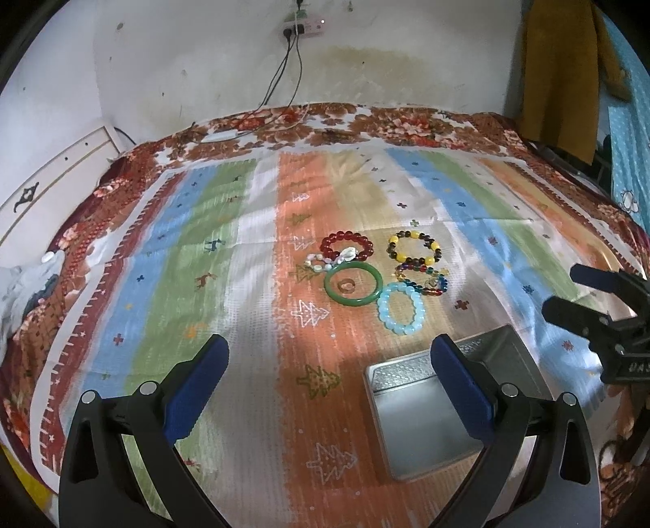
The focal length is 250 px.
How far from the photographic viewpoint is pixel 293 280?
0.321 metres

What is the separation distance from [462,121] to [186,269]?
1.189 m

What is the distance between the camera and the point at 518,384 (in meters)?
0.154

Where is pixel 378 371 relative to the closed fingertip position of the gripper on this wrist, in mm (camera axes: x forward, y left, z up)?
(42, -36, -42)

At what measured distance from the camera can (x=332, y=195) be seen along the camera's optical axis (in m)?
0.482

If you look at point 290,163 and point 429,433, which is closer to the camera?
point 429,433

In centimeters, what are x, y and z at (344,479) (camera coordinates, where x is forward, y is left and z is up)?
(15.1, -1.2, -17.3)

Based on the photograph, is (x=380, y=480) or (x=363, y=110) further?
(x=363, y=110)

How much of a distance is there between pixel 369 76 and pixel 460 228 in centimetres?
86.6

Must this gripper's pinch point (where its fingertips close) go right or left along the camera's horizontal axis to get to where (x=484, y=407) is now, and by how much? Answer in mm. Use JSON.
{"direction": "right", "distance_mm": 49}

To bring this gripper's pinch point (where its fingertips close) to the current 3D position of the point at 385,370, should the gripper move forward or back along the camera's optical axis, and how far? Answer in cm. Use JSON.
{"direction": "forward", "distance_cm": 4.6}

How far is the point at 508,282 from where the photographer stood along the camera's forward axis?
0.307 m

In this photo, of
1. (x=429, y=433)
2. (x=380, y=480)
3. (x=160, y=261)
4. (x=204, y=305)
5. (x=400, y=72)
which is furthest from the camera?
(x=400, y=72)

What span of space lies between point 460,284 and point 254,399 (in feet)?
0.946

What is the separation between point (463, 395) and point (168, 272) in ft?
1.296

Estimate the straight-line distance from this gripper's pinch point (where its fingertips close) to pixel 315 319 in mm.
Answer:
148

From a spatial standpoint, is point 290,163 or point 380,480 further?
point 290,163

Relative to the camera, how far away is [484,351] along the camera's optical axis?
0.198 meters

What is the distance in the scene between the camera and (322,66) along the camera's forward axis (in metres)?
0.781

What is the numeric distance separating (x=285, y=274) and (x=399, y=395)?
205mm

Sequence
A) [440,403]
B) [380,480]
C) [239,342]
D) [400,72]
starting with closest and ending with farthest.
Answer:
[380,480] → [440,403] → [239,342] → [400,72]

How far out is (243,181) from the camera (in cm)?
54.2

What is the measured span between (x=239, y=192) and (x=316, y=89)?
696 millimetres

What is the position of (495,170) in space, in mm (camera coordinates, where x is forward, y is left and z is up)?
(641, -541, 319)

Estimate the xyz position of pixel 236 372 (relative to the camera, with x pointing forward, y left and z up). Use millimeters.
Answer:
(222, 93, -104)

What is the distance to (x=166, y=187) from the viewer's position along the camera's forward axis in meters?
0.567

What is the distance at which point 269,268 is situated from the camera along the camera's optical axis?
33.6cm
